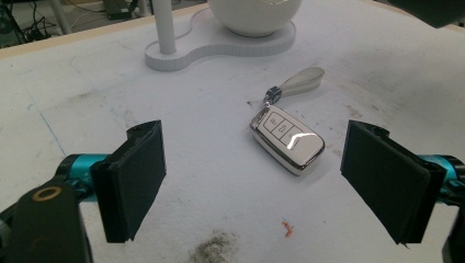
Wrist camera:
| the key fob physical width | 1.5 inches |
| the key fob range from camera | 7.9 inches |
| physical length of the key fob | 2.5 inches |
